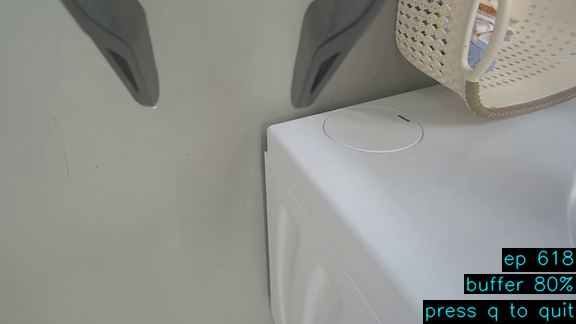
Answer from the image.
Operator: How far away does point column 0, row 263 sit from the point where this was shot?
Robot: 33.8 cm.
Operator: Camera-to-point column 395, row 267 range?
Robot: 23.6 cm.
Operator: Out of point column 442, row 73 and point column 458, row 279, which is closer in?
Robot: Point column 458, row 279.
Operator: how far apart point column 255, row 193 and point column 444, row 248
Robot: 25.8 cm.
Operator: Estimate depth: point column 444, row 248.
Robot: 24.9 cm.
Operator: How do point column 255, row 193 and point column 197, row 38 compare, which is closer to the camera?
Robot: Point column 197, row 38.
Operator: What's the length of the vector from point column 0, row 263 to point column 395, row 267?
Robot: 41.5 cm.
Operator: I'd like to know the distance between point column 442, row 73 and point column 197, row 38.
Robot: 25.7 cm.
